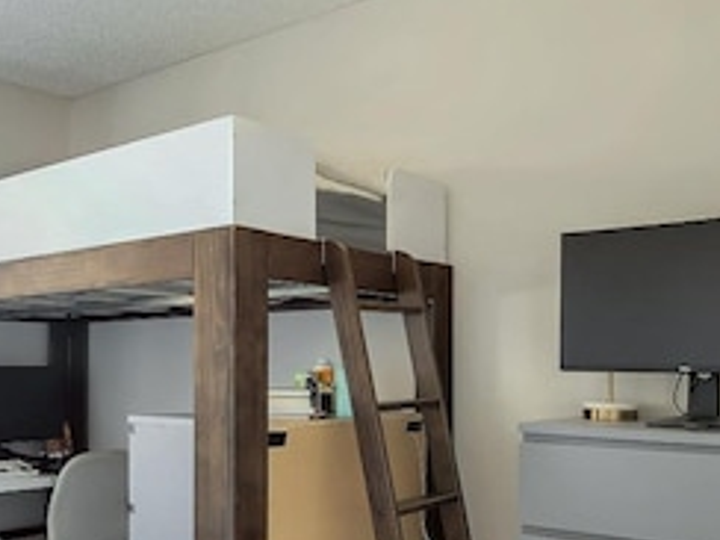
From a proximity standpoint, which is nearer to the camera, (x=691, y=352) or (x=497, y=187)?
(x=691, y=352)

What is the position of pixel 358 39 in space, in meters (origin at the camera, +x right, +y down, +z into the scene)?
(-0.05, -0.91, 3.57)

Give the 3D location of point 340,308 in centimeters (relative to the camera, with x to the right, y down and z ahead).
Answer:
(-8, 12, 257)

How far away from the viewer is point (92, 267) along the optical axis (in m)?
2.59

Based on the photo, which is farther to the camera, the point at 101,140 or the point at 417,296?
the point at 101,140

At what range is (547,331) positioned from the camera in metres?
3.07

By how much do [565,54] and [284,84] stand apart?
1169 mm

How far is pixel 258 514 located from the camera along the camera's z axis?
7.40 feet

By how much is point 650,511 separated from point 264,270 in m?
1.16

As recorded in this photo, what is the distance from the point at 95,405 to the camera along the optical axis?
4248mm

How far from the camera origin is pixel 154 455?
8.05 feet

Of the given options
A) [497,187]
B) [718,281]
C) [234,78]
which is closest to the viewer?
[718,281]

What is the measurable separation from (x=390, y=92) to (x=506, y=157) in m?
0.55

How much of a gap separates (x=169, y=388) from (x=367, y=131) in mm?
1507

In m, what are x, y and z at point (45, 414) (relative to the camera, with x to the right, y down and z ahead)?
(-1.59, 0.72, 3.99)

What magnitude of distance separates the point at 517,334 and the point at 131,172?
146 centimetres

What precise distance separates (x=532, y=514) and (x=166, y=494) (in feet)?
3.39

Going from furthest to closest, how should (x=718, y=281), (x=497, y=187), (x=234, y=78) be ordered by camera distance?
1. (x=234, y=78)
2. (x=497, y=187)
3. (x=718, y=281)

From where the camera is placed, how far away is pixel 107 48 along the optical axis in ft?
12.7

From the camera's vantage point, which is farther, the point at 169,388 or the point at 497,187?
the point at 169,388

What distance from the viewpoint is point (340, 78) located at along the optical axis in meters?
3.61

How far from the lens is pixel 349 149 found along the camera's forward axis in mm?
3554

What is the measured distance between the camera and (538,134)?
3.17 meters
